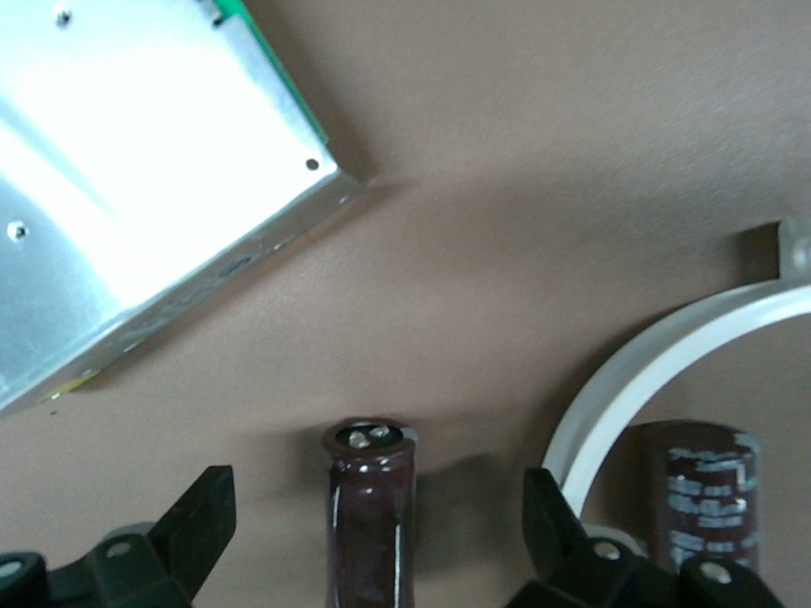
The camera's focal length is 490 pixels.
Figure out the distance from the fingertips to the dark brown capacitor.
a) 8 millimeters b) 18 millimeters
b
